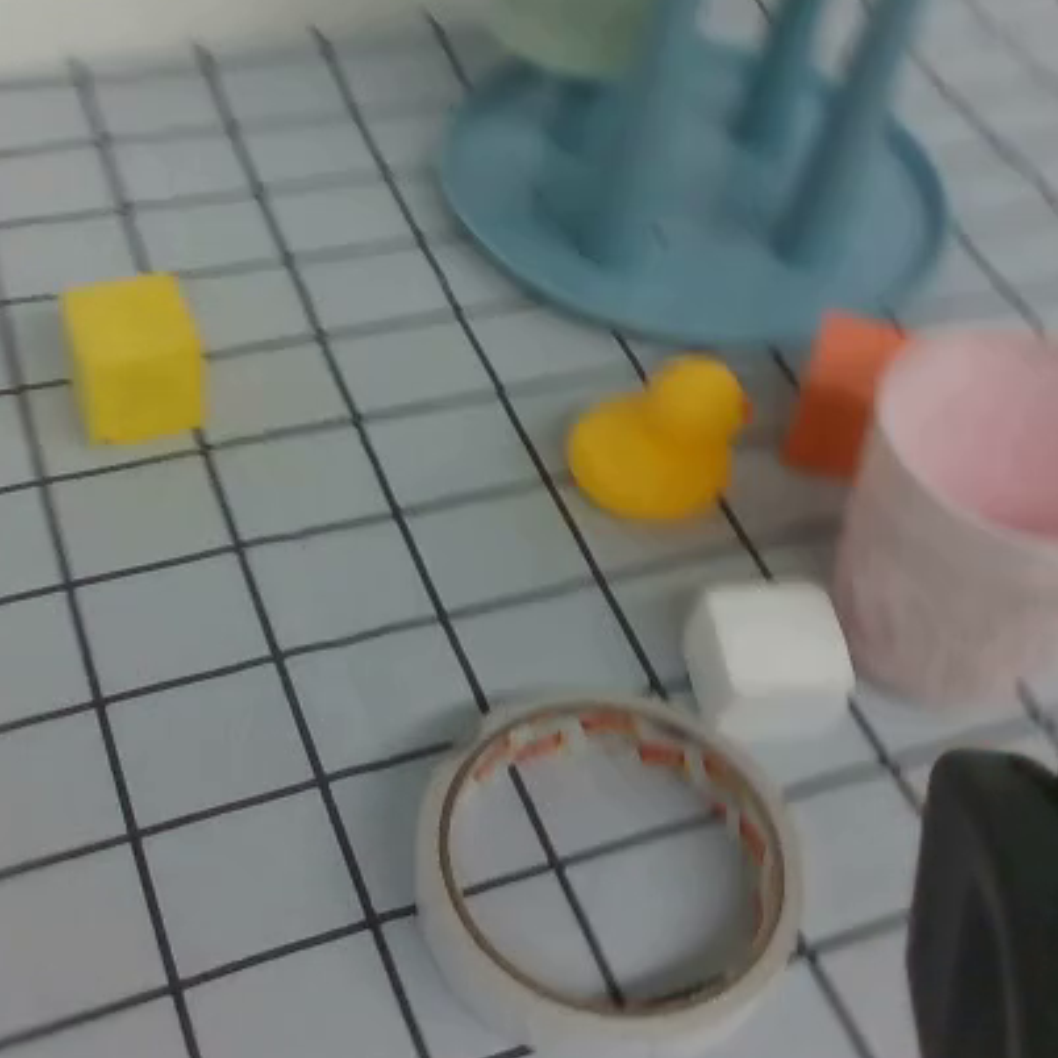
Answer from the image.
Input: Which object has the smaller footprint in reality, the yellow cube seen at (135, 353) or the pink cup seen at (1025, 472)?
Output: the yellow cube
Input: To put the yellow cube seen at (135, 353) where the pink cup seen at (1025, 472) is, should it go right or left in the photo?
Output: right
